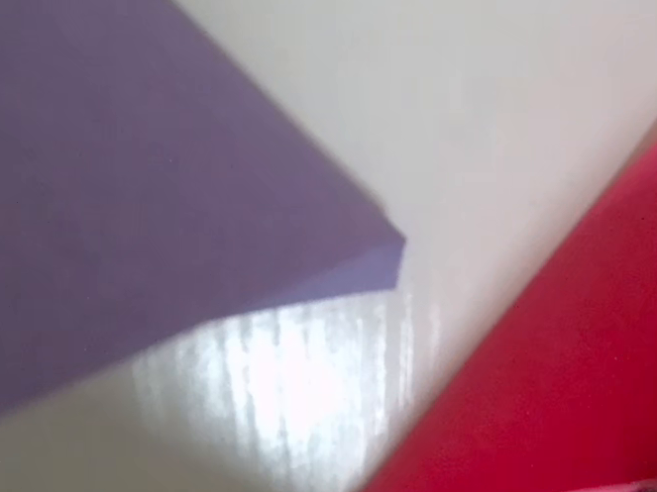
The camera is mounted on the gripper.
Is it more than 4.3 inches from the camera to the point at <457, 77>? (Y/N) N
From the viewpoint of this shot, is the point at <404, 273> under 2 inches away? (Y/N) N
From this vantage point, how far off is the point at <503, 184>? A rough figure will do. 3 inches
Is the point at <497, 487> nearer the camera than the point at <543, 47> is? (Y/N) N
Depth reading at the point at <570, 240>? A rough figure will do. 4 inches
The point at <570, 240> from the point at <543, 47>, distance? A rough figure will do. 1 inch
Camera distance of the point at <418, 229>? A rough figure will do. 3 inches
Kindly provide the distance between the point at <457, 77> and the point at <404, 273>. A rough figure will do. 1 inch
